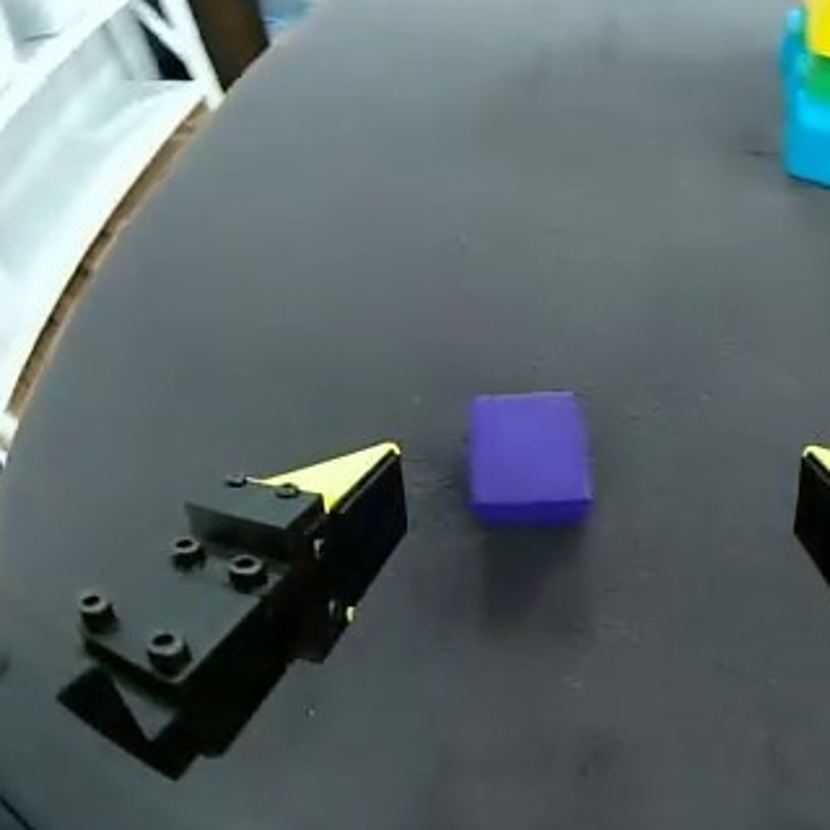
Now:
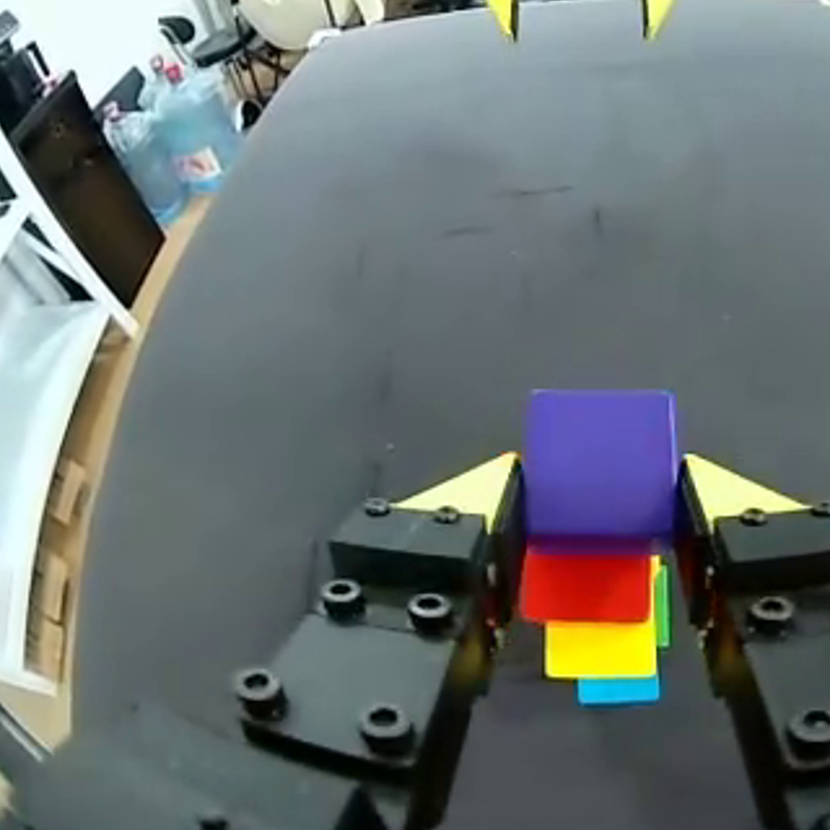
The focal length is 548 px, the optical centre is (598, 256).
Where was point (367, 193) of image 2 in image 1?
out of view
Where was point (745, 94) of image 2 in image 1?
out of view
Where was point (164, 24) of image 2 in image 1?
out of view
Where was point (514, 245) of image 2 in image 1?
out of view
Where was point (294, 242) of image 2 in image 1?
out of view
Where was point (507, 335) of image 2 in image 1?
out of view
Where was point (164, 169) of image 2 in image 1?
out of view
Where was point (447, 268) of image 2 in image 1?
out of view
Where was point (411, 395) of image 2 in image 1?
out of view
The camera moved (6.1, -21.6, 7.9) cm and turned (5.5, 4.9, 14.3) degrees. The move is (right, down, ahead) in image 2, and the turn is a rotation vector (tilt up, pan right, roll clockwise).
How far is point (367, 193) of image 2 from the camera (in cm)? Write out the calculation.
Match in image 1: out of view, so can't triangulate
Estimated depth ≈ 39.5 cm
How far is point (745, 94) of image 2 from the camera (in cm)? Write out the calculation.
Match in image 1: out of view, so can't triangulate
Estimated depth ≈ 46.9 cm
